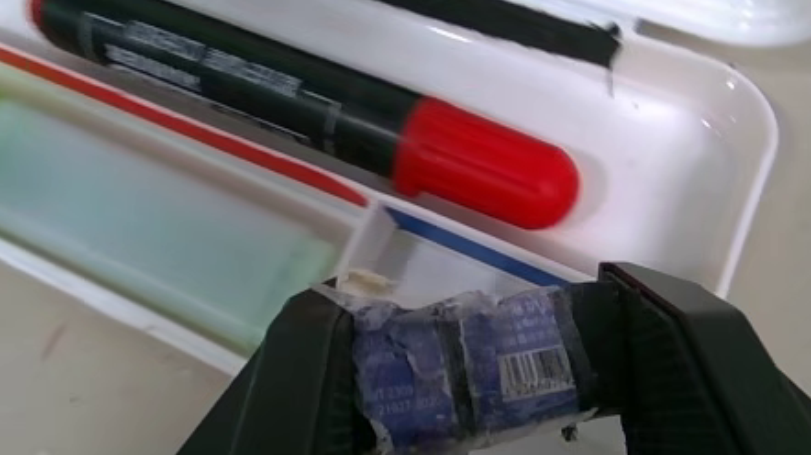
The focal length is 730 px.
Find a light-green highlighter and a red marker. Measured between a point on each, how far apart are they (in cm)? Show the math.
Light-green highlighter: at (88, 184), depth ≈ 15.1 cm
Red marker: at (311, 103), depth ≈ 14.7 cm
Gap across the image ≈ 5.0 cm
Depth gap = 15.1 − 14.7 = 0.4 cm
Total distance = √(gap across the image² + depth gap²) = √(5.0² + 0.4²) = 5.0 cm
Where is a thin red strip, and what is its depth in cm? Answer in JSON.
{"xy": [125, 96], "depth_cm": 15.1}
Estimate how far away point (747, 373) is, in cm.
6.8
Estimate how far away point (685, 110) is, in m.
0.149
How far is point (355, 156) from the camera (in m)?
0.147
